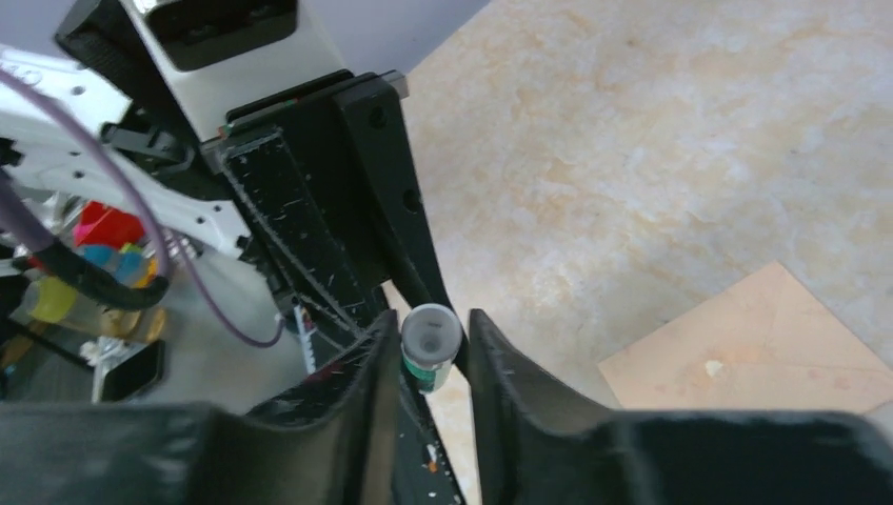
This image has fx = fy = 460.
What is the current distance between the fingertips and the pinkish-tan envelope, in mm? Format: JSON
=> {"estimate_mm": 304}
